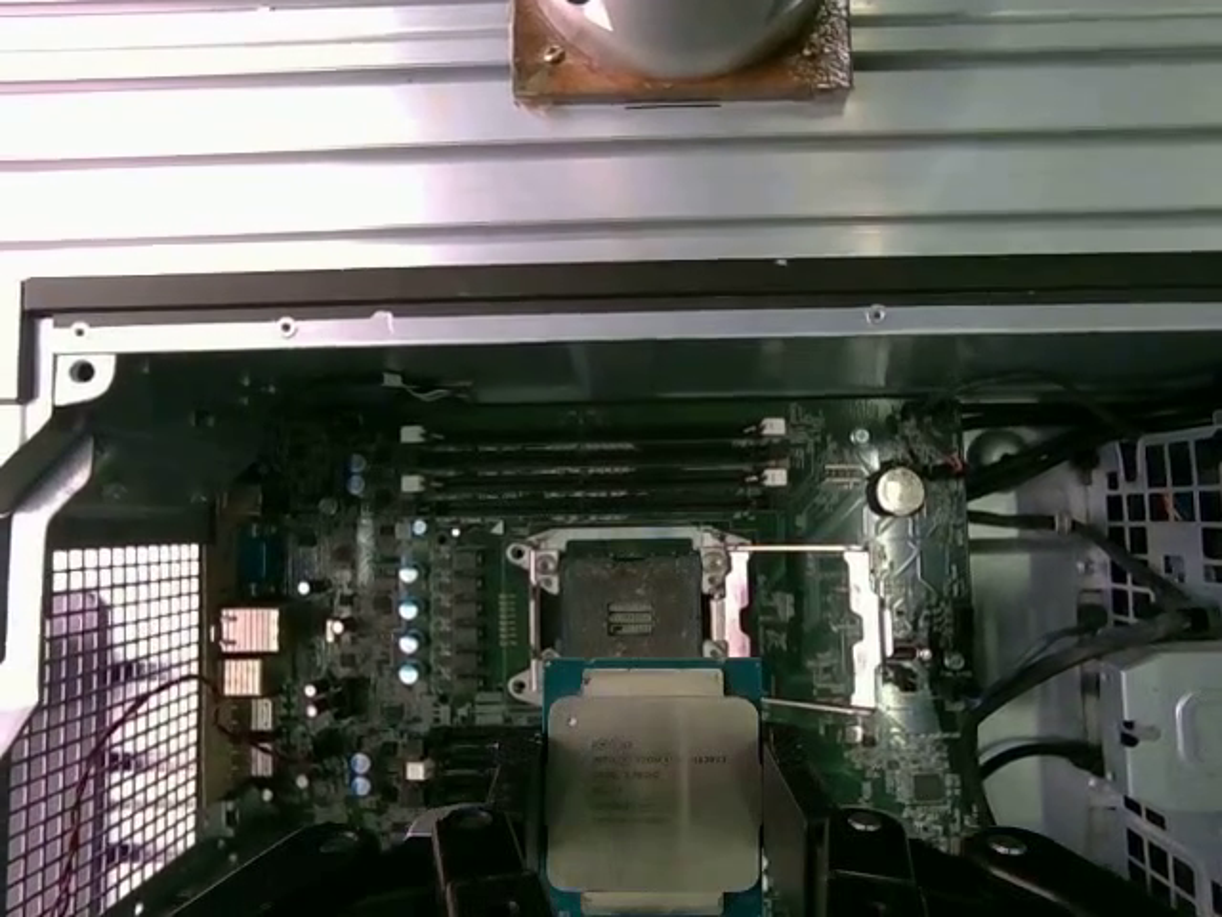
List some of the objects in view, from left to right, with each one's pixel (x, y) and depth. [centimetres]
green computer motherboard: [434, 553], 32.1 cm
silver coin cell battery: [898, 491], 31.4 cm
black cable: [1085, 755], 31.9 cm
black cable: [1163, 625], 24.5 cm
black cable: [1167, 591], 28.6 cm

